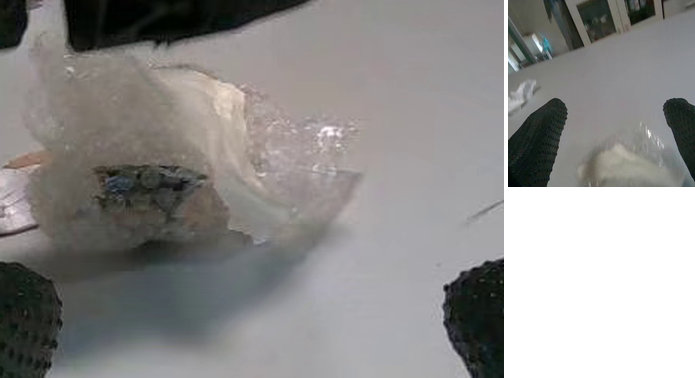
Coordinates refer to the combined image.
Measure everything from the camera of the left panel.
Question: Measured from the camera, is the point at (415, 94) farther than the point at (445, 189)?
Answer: yes

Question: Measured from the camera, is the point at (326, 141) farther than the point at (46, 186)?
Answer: yes

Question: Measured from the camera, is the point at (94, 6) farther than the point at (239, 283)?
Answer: no

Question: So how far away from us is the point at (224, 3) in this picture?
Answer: 0.146 m

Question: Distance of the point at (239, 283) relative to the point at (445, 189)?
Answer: 0.102 m

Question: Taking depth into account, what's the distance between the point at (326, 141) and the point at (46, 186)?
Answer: 0.119 m

